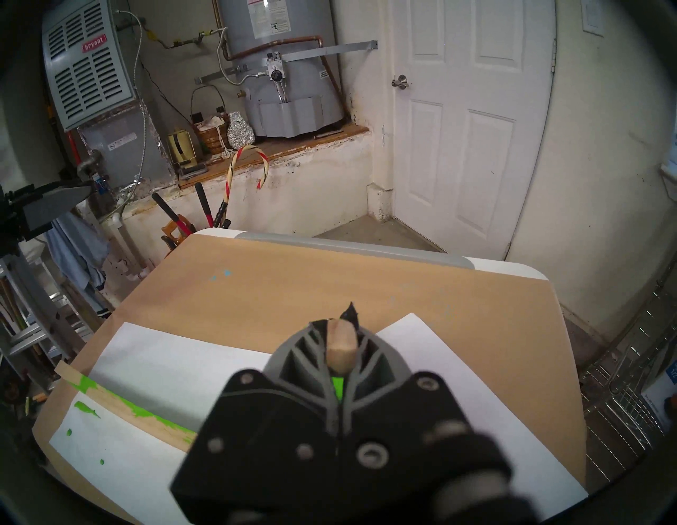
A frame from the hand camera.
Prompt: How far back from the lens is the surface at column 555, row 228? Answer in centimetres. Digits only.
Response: 81.5

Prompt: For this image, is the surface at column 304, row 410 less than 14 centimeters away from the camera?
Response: Yes.

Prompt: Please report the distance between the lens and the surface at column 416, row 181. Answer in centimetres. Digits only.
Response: 145.7

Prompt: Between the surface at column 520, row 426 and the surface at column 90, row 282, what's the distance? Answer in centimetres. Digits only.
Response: 137.2

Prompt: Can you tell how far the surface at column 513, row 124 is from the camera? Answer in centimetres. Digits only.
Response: 82.6

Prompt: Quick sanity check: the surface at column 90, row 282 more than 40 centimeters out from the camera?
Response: Yes.

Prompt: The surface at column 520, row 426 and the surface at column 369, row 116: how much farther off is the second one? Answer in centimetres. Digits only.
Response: 133.2

